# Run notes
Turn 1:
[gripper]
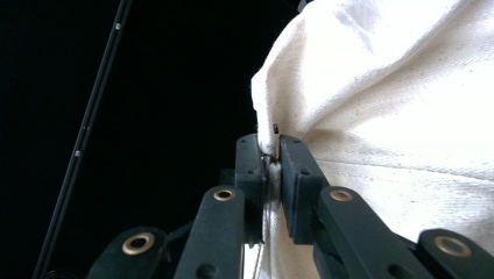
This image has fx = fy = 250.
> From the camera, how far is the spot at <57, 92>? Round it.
1.0 metres
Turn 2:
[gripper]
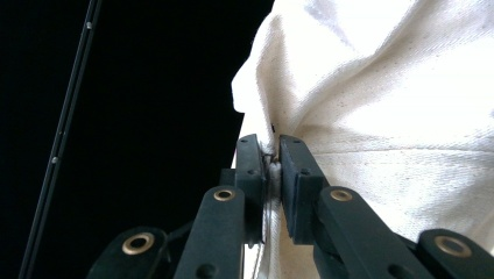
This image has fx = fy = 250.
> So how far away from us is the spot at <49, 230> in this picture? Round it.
1.1 metres
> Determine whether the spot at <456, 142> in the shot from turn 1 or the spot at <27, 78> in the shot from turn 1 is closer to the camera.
the spot at <456, 142> in the shot from turn 1
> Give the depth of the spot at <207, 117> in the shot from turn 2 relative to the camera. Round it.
1.3 metres
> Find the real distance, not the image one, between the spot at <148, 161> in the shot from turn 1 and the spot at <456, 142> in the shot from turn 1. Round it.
1.2 metres
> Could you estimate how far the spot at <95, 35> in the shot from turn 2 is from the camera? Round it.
1.0 metres
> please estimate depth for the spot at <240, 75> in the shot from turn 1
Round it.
1.3 metres
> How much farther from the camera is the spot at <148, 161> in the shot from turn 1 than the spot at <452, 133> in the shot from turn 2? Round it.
1.1 metres
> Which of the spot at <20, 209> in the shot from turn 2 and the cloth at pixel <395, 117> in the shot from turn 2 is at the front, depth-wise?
the cloth at pixel <395, 117> in the shot from turn 2
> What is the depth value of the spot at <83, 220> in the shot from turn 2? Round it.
1.1 metres
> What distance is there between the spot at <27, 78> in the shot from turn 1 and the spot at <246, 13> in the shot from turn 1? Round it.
1.0 metres
